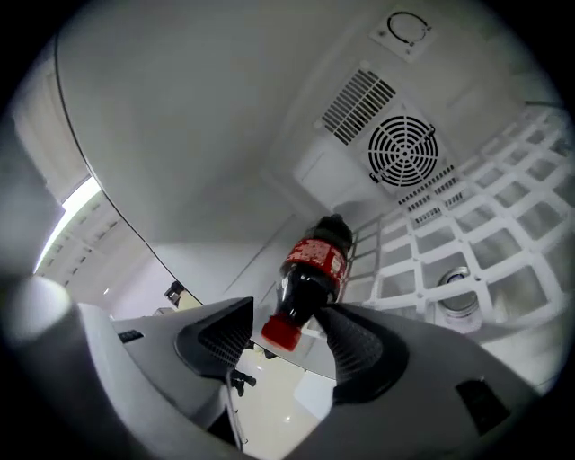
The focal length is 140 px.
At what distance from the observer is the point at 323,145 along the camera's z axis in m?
0.16

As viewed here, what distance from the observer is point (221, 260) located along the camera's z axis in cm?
15.0

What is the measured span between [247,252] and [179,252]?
83 millimetres

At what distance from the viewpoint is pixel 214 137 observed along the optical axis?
0.10m

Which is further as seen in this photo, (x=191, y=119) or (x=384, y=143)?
(x=384, y=143)

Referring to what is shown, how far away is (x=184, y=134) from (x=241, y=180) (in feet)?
0.41

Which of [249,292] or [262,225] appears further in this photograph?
[262,225]

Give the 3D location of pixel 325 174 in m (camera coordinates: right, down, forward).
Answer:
(0.056, -0.085, 0.191)

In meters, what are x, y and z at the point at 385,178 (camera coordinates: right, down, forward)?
(0.122, -0.066, 0.142)

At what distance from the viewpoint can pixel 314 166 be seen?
191mm

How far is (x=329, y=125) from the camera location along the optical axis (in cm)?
14.4

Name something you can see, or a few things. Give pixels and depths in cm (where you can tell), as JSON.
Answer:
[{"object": "cola bottle", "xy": [310, 275], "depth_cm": 9.7}, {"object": "wire shelf", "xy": [476, 243]}]

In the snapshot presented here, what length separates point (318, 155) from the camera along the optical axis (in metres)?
0.18

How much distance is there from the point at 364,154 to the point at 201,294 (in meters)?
0.25

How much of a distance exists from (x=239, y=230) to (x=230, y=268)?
5.0cm

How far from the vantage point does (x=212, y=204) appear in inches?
6.55

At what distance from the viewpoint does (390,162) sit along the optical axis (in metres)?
0.12

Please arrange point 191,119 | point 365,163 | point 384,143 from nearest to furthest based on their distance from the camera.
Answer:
point 191,119, point 384,143, point 365,163
